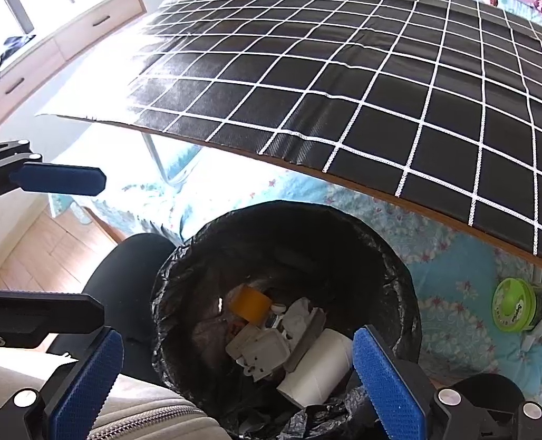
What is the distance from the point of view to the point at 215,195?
22.31 inches

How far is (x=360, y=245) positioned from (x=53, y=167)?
10.00 inches

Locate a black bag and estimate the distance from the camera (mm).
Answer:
[186,273], 321 mm

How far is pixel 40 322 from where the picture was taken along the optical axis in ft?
0.272

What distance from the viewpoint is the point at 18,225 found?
4.128 feet

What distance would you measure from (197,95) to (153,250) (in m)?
0.268

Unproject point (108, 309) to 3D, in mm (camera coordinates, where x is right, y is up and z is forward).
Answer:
(-203, -110, 359)

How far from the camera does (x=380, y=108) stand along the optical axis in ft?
0.744

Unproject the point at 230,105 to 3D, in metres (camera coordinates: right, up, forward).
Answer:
(-0.033, 0.098, 0.261)

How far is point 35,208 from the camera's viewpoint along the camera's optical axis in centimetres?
132.5

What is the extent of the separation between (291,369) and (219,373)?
8.7 centimetres

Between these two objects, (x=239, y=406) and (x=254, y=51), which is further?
(x=254, y=51)

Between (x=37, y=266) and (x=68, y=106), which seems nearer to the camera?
(x=68, y=106)

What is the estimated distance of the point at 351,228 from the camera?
295 millimetres

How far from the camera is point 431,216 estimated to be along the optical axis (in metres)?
0.180

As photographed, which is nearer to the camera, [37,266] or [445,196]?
[445,196]

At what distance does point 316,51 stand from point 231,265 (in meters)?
0.255

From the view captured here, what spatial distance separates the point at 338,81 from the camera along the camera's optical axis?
0.252 m
